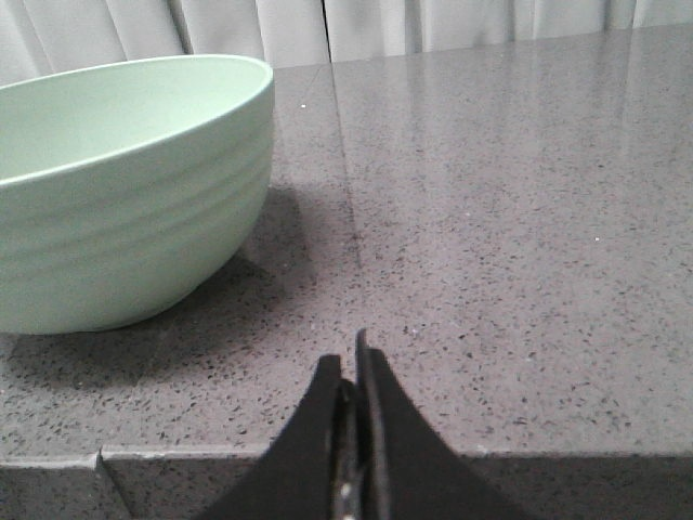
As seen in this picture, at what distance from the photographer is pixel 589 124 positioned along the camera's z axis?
1.354 feet

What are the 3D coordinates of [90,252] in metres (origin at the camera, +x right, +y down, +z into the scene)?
(-0.089, 0.002, 0.190)

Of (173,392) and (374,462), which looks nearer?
(374,462)

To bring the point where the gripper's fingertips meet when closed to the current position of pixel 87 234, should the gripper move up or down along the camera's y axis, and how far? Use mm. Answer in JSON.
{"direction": "up", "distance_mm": 36}

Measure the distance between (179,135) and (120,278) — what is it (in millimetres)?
60

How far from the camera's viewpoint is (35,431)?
8.21 inches

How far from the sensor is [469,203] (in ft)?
1.068

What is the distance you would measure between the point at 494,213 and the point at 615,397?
0.467 ft

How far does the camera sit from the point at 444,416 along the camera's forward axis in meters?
0.190

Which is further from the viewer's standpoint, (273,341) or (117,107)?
(117,107)

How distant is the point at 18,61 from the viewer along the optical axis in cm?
77.4

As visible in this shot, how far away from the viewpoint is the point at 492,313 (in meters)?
0.234

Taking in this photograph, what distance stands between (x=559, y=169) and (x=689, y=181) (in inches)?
2.83

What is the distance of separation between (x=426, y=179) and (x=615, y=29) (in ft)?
1.598

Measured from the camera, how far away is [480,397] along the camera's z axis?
195mm

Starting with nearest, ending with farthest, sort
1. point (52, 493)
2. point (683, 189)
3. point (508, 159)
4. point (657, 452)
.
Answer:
1. point (657, 452)
2. point (52, 493)
3. point (683, 189)
4. point (508, 159)

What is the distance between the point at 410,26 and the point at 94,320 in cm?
61.3

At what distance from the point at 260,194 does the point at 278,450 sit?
0.608ft

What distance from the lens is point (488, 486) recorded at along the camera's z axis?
0.067 metres

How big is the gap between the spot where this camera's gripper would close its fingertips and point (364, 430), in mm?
26

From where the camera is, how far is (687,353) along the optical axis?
20.0cm

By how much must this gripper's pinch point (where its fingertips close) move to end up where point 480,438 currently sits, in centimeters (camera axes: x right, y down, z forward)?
(4.3, 3.2, 6.4)

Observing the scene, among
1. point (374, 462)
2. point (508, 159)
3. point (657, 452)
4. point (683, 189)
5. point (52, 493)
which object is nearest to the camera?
point (374, 462)

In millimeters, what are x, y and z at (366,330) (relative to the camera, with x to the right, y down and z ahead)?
(10, 37, 235)

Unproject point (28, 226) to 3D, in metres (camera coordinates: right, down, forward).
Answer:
(-0.102, -0.007, 0.175)

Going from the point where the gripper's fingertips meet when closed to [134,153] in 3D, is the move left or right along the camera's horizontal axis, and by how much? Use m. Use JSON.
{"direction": "left", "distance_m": 0.072}

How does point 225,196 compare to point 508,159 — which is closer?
point 225,196
